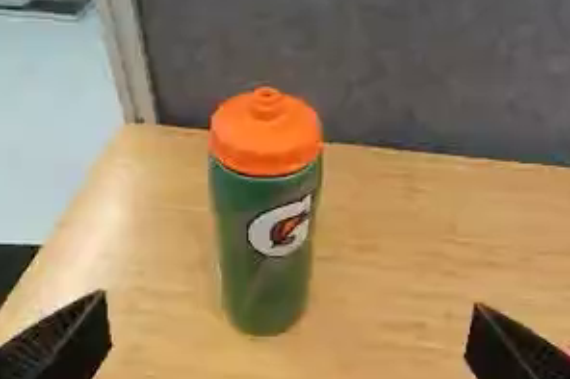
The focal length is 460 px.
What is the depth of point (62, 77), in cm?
204.8
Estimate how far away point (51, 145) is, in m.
1.723
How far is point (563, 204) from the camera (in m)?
0.532
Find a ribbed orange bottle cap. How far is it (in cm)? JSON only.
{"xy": [262, 131], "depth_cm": 26.7}
